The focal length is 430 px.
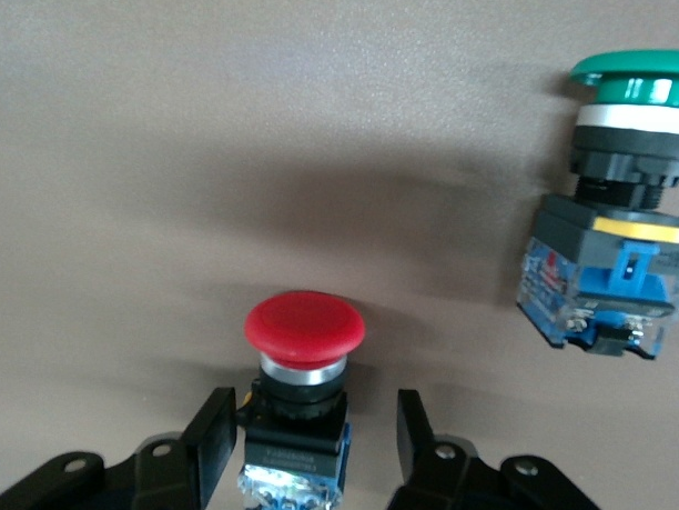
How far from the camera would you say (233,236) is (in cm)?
15.6

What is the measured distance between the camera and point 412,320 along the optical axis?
0.157 meters

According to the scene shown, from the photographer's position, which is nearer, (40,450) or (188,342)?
(188,342)

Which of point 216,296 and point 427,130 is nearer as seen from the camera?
point 427,130

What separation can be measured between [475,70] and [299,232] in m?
0.078

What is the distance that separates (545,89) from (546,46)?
0.041 feet

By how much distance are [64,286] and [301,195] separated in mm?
103

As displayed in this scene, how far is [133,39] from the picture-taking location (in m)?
0.142

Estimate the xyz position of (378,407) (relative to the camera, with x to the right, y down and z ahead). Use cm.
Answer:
(1.6, 6.0, 16.8)

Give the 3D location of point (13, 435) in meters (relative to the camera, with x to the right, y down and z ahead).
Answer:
(-0.146, 0.080, 0.193)

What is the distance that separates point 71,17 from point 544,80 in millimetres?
155

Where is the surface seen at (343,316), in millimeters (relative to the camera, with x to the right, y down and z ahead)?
(1, 20, 144)

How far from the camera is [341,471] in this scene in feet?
0.497

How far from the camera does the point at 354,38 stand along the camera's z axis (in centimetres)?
13.4

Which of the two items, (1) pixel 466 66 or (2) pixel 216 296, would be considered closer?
(1) pixel 466 66

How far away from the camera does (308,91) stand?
14.0 centimetres

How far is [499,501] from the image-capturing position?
0.101 m

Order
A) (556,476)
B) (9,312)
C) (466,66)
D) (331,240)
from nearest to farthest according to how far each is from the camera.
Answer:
(556,476), (466,66), (331,240), (9,312)

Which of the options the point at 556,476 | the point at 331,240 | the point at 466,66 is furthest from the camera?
the point at 331,240

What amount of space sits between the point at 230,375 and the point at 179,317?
31mm

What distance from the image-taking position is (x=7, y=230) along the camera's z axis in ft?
0.547

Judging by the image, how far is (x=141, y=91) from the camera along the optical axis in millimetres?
147

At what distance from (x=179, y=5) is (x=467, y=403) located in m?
0.172
